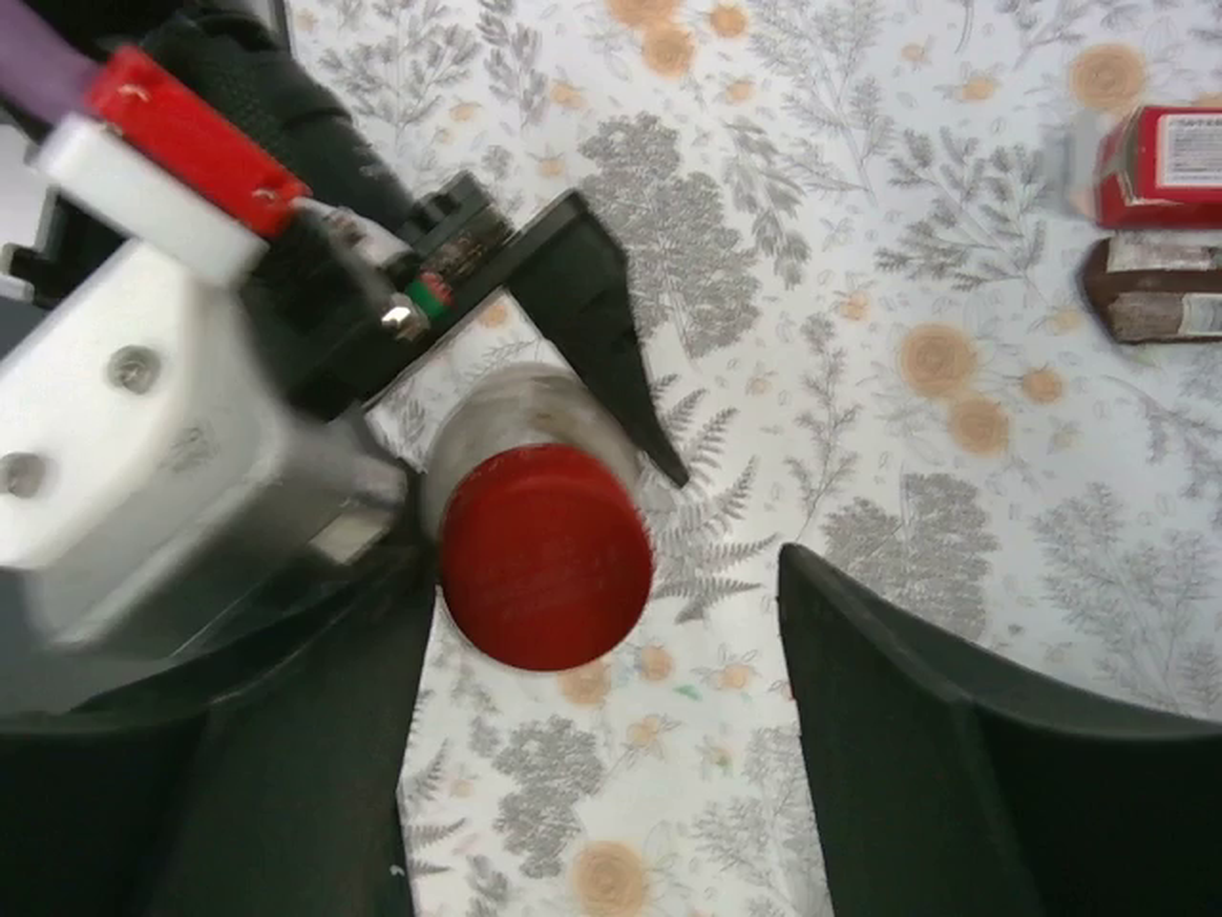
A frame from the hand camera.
Q: Give me the depth of the red box near [1159, 161].
Options: 25 centimetres | 36 centimetres | 17 centimetres
A: 36 centimetres
Q: teleop here, will the red cap near [545, 543] fit between the pads at 2 centimetres open?
Options: No | Yes
A: No
Q: Give me the range from the camera to the red cap near [545, 543].
Options: 46 centimetres | 7 centimetres | 25 centimetres | 13 centimetres
A: 13 centimetres
